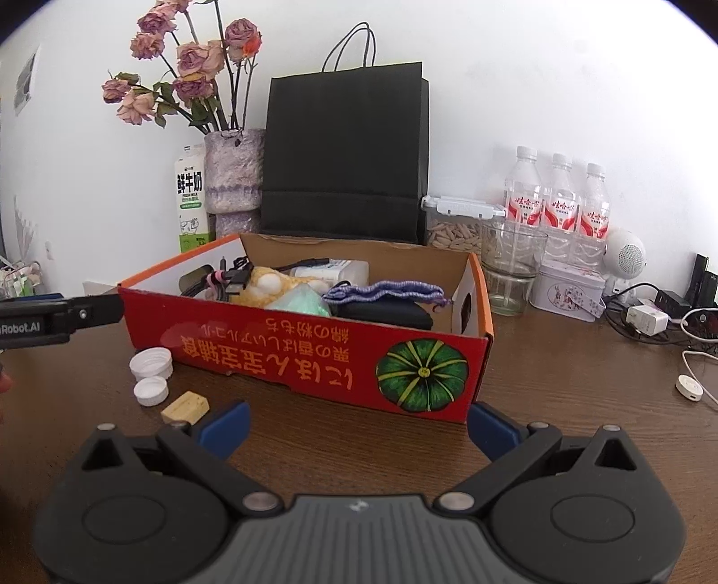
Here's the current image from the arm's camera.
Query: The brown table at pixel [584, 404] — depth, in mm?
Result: About 232 millimeters
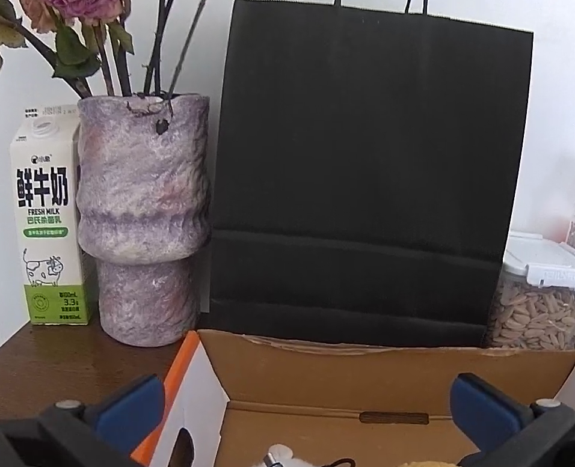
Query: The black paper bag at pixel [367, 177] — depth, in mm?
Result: About 358 millimeters
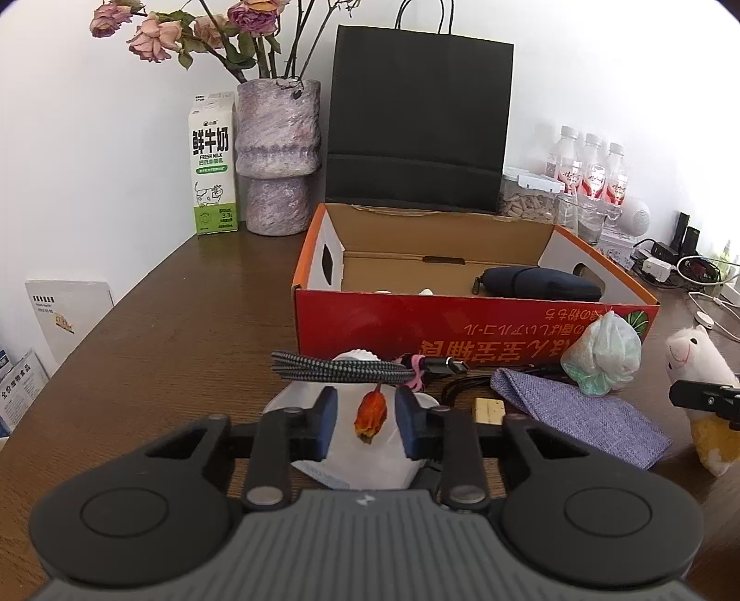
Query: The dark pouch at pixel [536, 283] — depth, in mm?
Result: About 303 millimeters
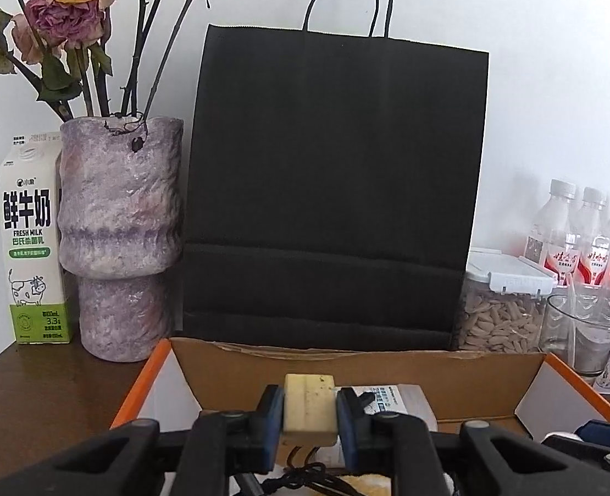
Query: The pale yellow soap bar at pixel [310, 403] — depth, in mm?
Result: About 139 millimeters
